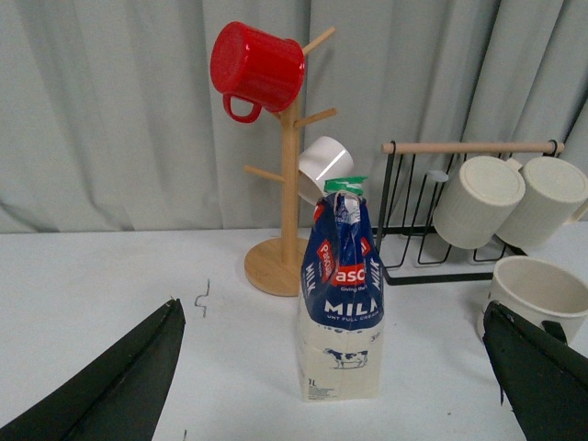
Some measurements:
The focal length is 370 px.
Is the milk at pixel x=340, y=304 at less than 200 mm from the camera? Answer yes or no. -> No
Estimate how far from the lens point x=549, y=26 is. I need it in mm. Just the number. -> 445
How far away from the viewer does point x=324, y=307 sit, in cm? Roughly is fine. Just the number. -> 28
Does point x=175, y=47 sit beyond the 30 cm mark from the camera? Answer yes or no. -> Yes
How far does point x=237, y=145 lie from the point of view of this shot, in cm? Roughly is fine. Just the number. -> 50
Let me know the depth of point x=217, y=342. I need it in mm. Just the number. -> 410
